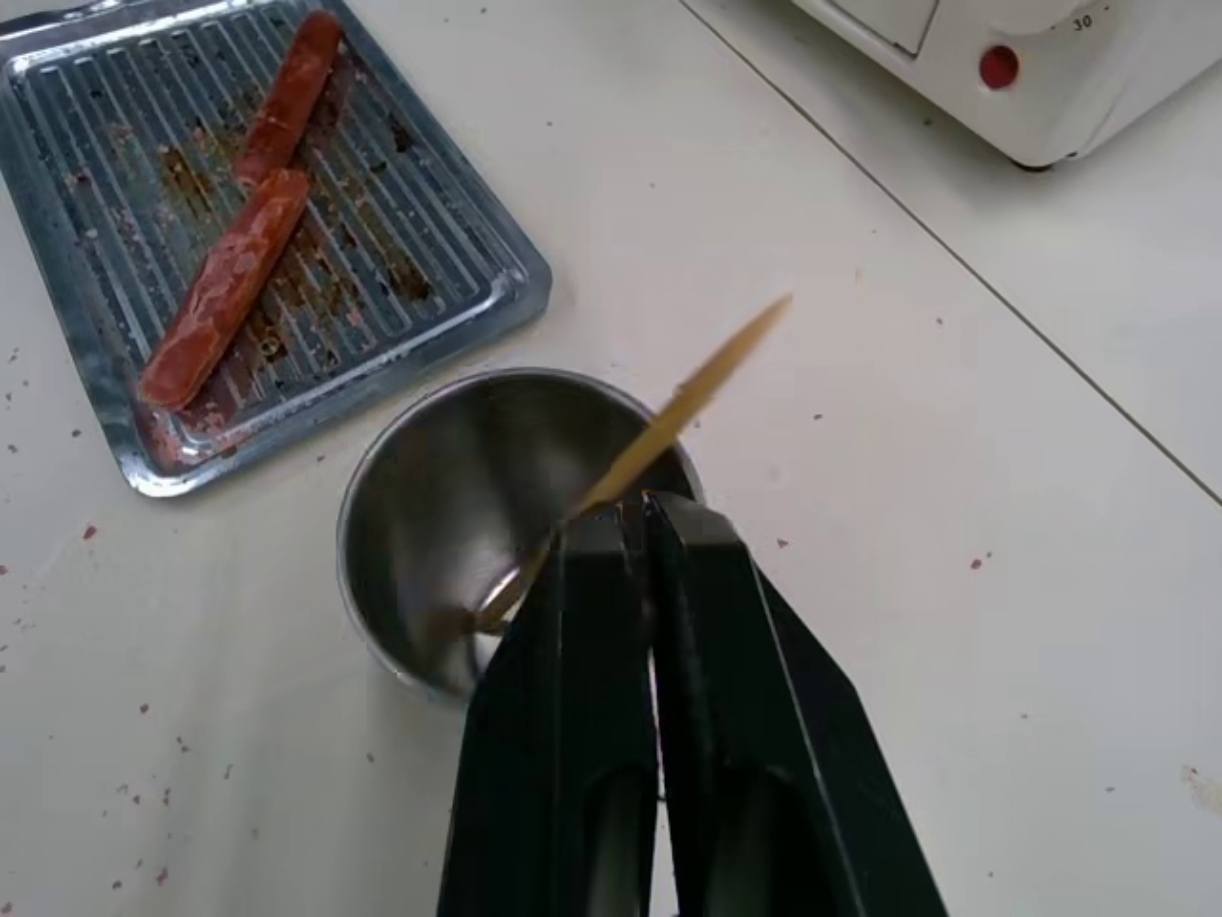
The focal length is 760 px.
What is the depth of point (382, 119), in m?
0.30
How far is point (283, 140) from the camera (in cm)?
28.8
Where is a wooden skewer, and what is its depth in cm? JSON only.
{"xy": [617, 478], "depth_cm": 15.8}
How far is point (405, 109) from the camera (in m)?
0.31
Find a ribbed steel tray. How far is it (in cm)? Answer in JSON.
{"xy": [128, 96], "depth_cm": 31.0}
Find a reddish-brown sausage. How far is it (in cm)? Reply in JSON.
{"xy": [231, 277], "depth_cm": 25.1}
